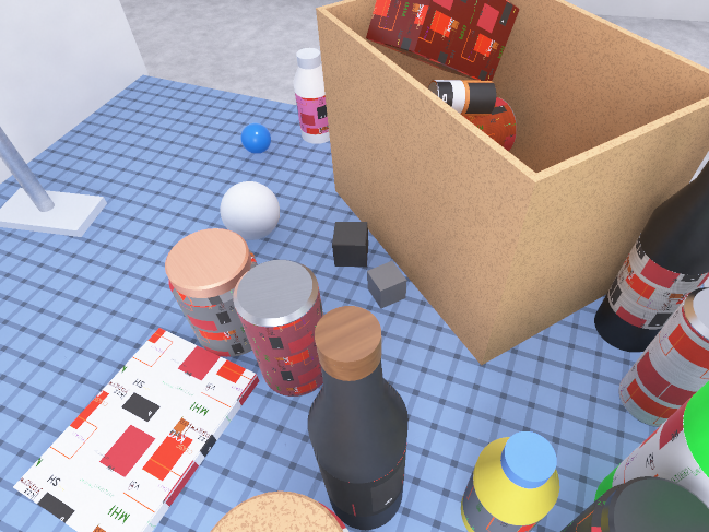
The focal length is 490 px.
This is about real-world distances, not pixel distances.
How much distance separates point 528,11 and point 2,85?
645 millimetres

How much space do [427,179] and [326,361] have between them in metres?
0.240

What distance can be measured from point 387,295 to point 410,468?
0.170 metres

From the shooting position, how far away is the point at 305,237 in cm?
58.6

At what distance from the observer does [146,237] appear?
0.600 metres

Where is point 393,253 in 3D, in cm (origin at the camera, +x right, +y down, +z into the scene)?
(4.4, -1.3, 54.7)

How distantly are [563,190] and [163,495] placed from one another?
374 mm

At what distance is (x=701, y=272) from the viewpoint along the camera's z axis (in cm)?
37.2

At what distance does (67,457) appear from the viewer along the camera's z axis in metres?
0.410

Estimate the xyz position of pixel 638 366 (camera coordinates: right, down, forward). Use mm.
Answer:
(235, 83, 397)

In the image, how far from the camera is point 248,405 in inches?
17.60

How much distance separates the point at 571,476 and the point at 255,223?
392mm

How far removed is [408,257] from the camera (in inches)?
20.26

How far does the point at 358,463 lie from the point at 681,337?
247 mm

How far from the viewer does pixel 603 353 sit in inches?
18.18

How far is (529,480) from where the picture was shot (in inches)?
10.74

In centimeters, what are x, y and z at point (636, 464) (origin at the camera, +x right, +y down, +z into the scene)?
(18.5, 13.1, 31.2)

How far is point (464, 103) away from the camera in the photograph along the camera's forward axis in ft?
1.582
